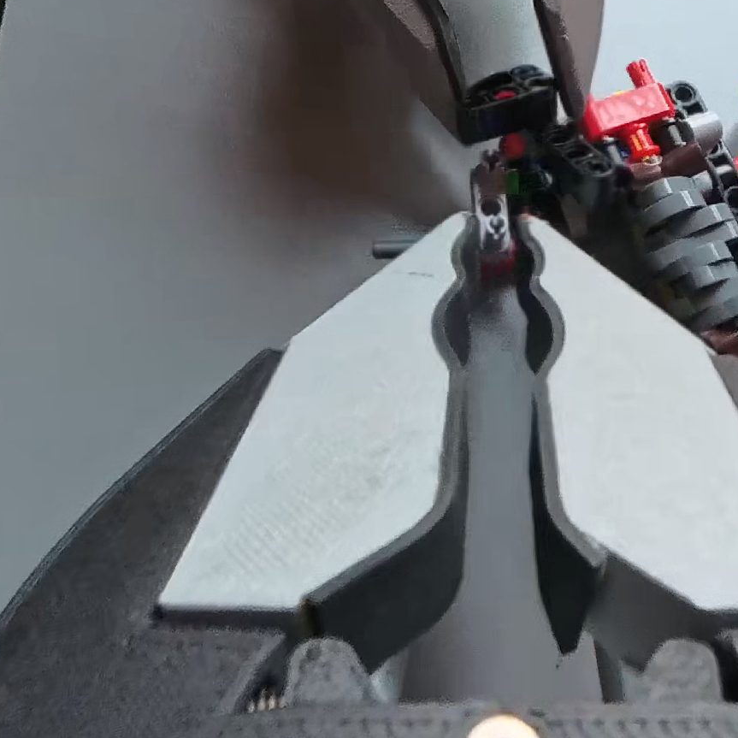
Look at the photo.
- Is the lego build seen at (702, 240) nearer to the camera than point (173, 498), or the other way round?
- Point (173, 498)
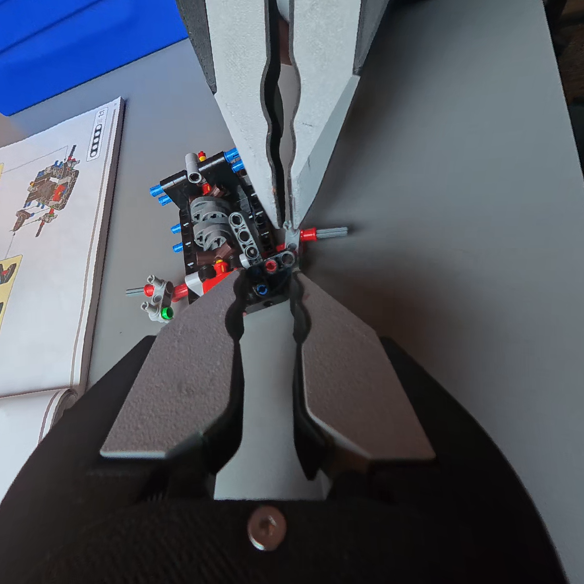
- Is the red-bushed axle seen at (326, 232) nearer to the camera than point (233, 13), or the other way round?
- Point (233, 13)
